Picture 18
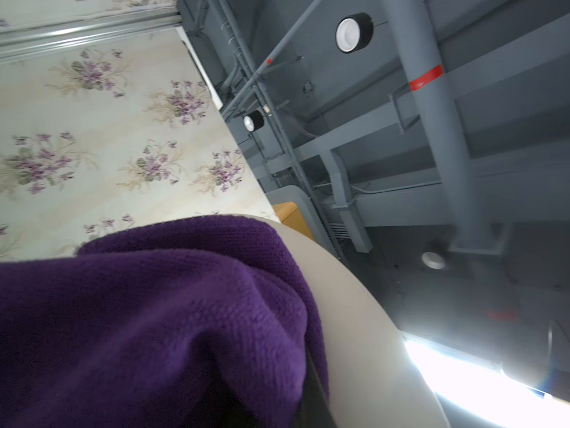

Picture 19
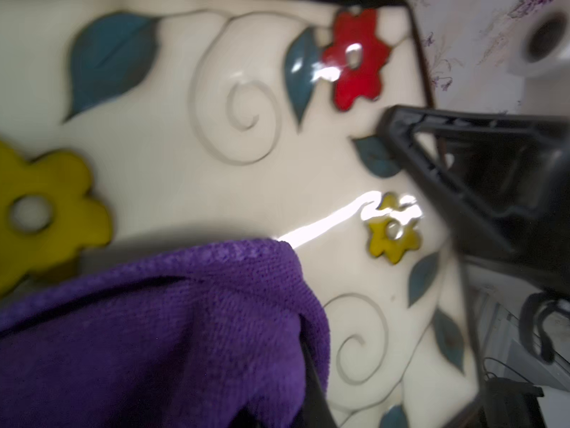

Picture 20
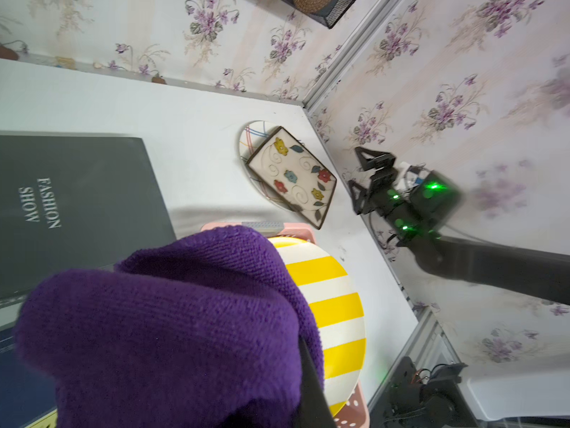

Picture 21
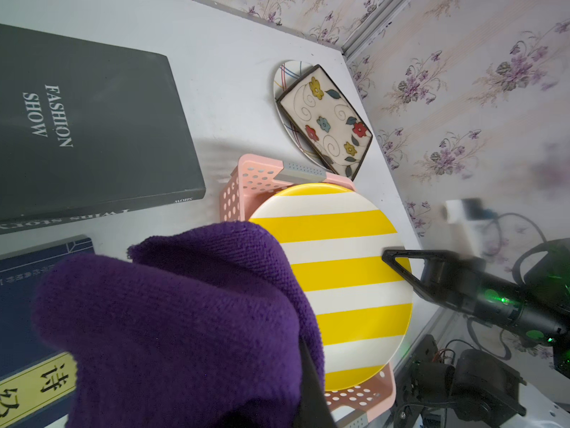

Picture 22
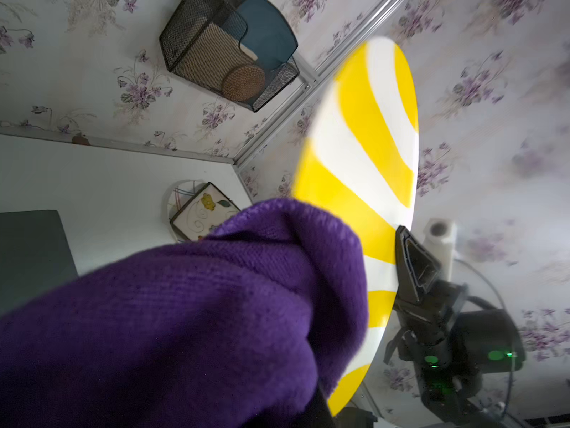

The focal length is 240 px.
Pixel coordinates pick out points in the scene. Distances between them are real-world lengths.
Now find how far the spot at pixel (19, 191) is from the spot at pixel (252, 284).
~0.52 metres
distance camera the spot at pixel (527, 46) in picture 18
~1.21 metres
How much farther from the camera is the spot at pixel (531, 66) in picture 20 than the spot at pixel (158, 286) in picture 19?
0.45 metres
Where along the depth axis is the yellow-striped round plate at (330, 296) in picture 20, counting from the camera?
~0.39 metres
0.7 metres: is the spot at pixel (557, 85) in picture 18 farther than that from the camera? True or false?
true
